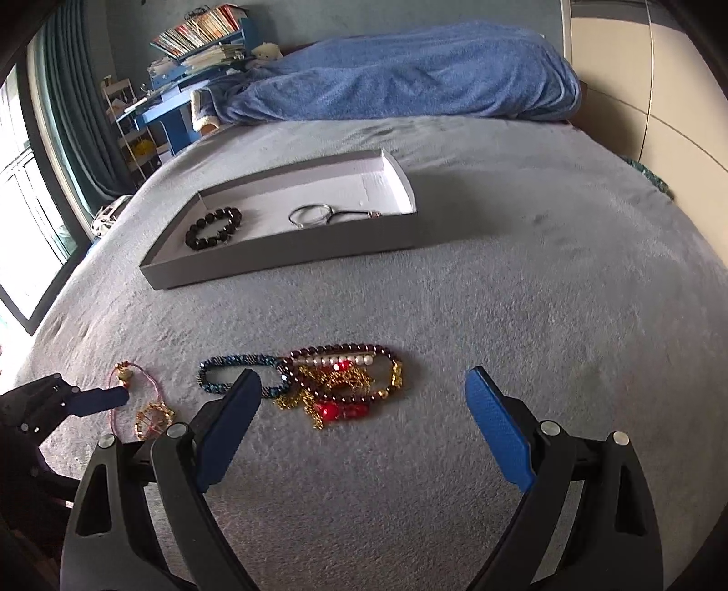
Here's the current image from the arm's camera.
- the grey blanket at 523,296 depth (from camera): 19.3 cm
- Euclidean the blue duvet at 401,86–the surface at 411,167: 54.6 cm
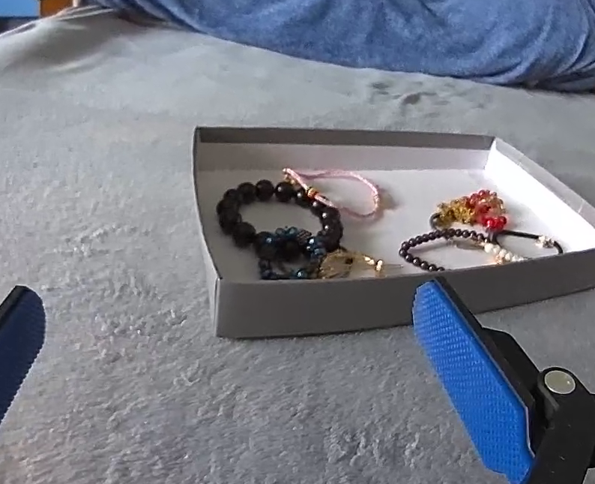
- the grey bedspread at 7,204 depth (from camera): 26.3 cm
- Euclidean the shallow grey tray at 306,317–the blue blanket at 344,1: 82.5 cm
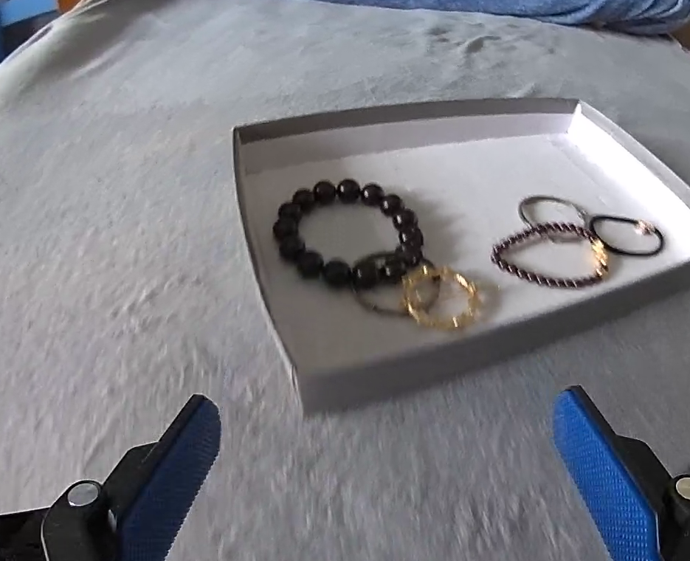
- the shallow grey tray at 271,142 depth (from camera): 28.7 cm
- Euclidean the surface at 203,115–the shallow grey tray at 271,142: 11.2 cm
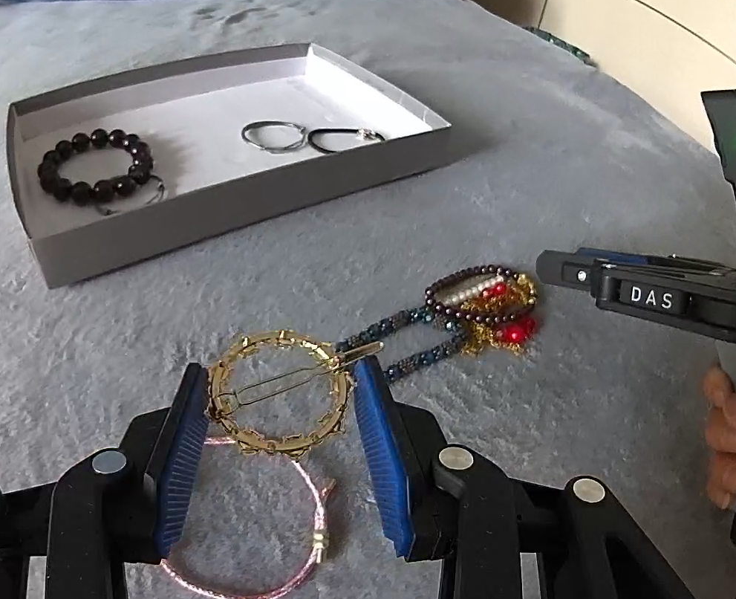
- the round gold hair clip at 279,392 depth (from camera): 19.2 cm
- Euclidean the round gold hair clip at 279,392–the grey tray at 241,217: 10.5 cm
